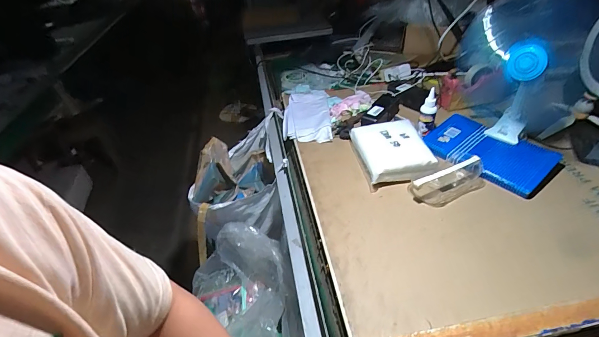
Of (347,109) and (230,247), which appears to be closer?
(230,247)

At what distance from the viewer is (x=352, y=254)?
0.651m

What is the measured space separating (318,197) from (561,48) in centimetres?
76.3

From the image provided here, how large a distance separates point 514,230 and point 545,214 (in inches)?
3.38

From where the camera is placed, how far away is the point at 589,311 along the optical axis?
20.08 inches

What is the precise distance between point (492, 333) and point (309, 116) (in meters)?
0.760

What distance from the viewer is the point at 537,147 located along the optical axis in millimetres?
831

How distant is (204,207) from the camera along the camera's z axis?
3.047ft

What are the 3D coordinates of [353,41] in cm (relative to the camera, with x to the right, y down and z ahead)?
(26.1, -60.8, 157.1)

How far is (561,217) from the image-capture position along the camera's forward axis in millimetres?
689

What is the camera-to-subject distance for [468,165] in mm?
784

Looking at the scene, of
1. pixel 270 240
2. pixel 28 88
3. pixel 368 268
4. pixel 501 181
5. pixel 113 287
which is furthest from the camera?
pixel 28 88

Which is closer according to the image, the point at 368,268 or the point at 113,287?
the point at 113,287

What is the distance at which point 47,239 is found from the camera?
22.8 centimetres

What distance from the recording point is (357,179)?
799mm

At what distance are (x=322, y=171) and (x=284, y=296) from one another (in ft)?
1.073

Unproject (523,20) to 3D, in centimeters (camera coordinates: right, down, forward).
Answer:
(52.5, -34.7, 77.0)

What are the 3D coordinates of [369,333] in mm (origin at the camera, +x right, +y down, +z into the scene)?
(114, 268, 533)

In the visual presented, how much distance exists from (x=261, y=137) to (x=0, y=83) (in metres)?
1.122

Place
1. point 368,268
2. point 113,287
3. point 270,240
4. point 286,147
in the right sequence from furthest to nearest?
point 286,147 → point 270,240 → point 368,268 → point 113,287

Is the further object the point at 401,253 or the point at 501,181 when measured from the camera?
the point at 501,181

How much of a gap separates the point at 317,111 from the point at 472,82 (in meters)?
0.486

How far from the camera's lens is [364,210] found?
737 mm
